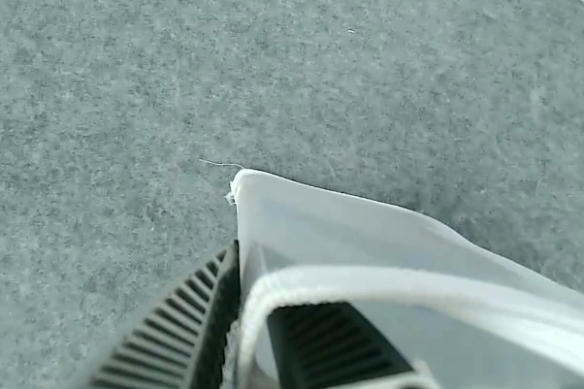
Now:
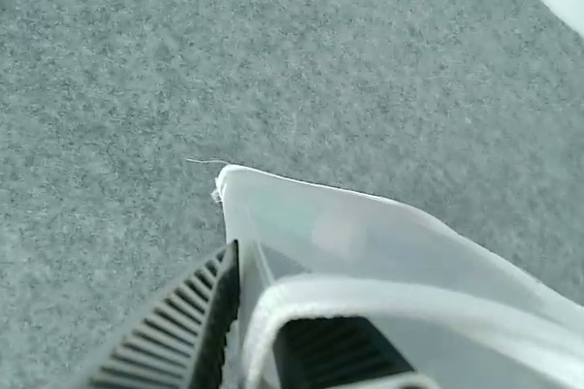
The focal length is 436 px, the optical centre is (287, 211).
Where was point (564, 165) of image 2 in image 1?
[465, 52]
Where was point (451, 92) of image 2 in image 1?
[335, 15]
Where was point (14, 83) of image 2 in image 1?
out of view
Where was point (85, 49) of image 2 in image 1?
out of view
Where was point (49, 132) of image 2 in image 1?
out of view
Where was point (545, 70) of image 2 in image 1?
out of view
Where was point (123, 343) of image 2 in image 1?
on the gripper
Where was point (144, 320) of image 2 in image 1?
on the gripper
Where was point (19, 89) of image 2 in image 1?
out of view
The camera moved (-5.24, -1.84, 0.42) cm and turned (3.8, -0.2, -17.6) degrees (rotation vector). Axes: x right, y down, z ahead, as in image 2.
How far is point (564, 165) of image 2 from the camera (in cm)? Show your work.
Match in image 1: (465, 52)
Lens distortion: small
With the camera's turn undone = (465, 52) rotated by (-3.8, 0.2, 17.6) degrees = (498, 143)
Disparity in x = 498 - 564 = -66 px
Pixels from centre = 498 - 287 = 211 px
Depth = (focal length * move right - pixels from centre * move ahead) / disparity = (436 * (-5.24) - 211 * 0.42) / (-66) = (-2284.64 - 88.62) / (-66) = -2373.26 / (-66) = 36.0 cm
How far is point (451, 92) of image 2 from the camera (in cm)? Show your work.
Match in image 1: (335, 15)
Lens distortion: small
With the camera's turn undone = (335, 15) rotated by (-3.8, 0.2, 17.6) degrees = (387, 71)
Disparity in x = 387 - 451 = -64 px
Pixels from centre = 387 - 287 = 100 px
Depth = (focal length * move right - pixels from centre * move ahead) / disparity = (436 * (-5.24) - 100 * 0.42) / (-64) = (-2284.64 - 42) / (-64) = -2326.64 / (-64) = 36.4 cm
